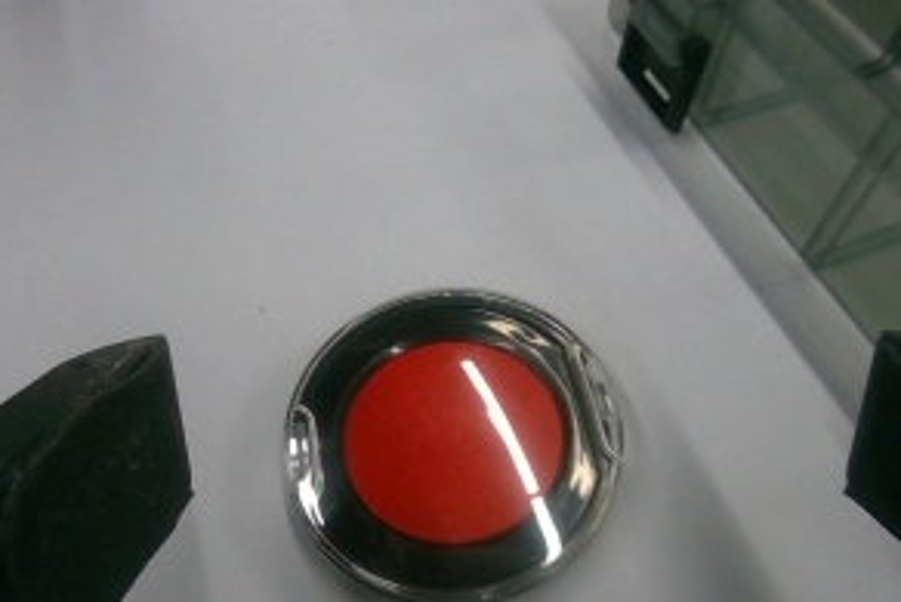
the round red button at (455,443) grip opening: 0.040 m.
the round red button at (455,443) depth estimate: 0.123 m.
